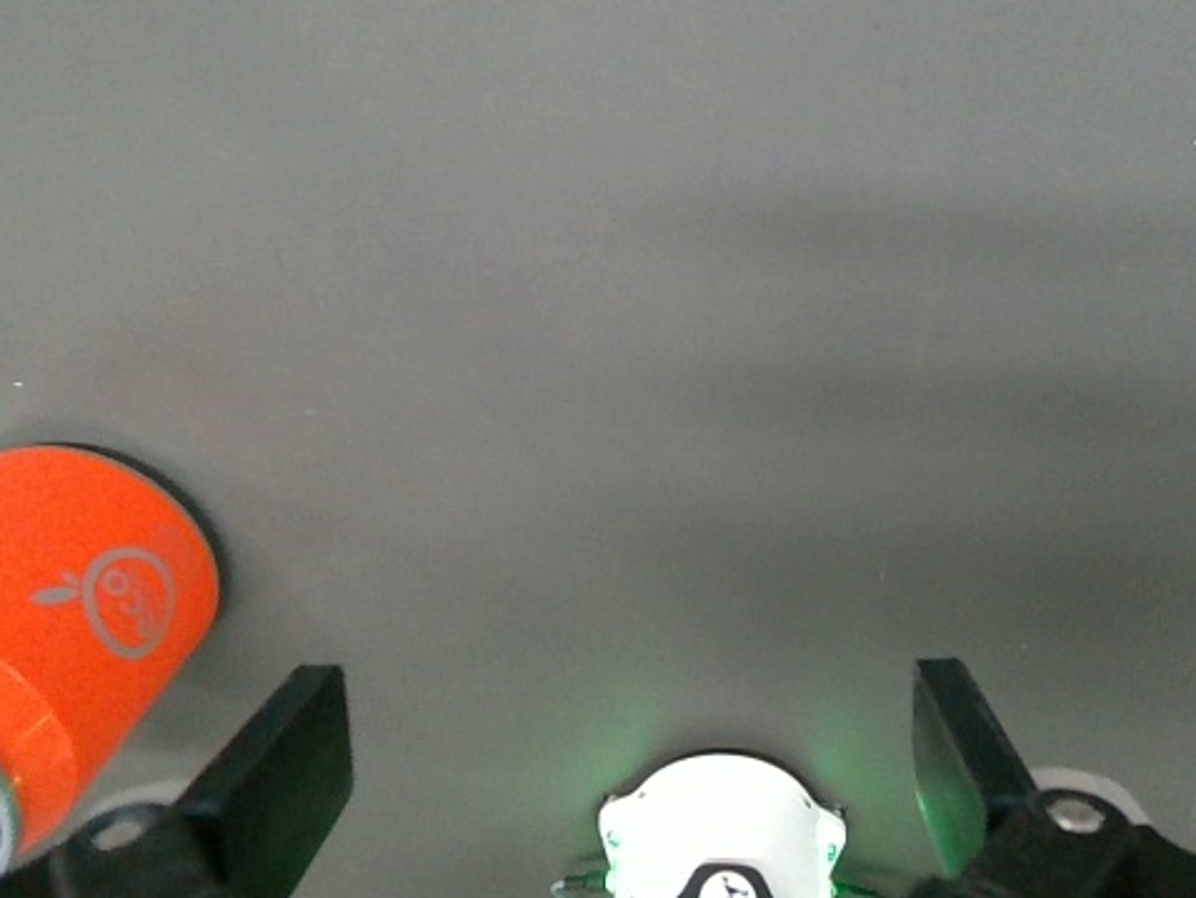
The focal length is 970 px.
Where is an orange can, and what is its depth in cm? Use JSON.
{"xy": [51, 584], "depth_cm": 53.3}
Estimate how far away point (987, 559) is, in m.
0.647
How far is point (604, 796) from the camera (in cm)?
74.7
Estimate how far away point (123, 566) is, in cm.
57.3
